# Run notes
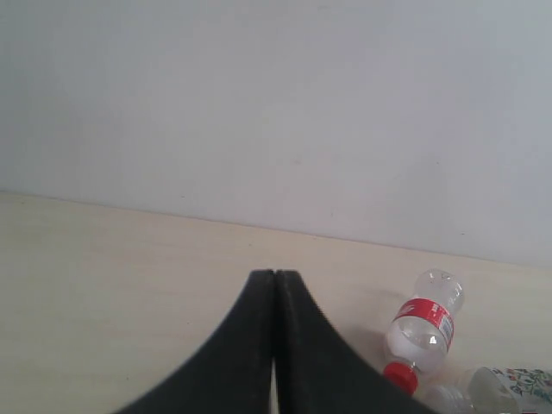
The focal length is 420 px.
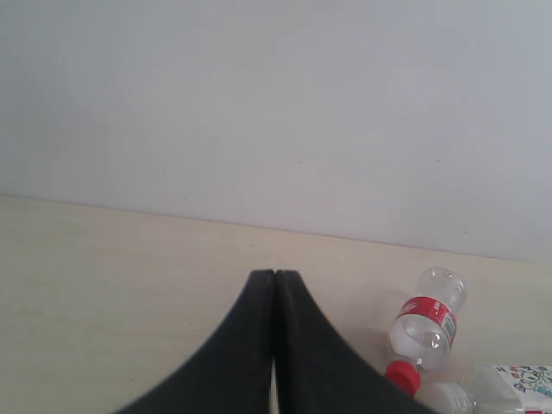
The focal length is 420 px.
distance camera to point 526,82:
0.620 m
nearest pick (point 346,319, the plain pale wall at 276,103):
point 346,319
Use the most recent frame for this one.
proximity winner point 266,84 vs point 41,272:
point 41,272
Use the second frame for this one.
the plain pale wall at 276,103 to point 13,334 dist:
0.416 m
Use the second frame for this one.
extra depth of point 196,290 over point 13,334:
0.114 m
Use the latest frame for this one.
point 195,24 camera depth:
0.559 m
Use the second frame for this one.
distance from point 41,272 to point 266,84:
0.371 m
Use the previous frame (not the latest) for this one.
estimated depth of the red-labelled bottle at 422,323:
0.416 m
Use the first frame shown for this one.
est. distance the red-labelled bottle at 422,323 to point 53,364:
0.340 m
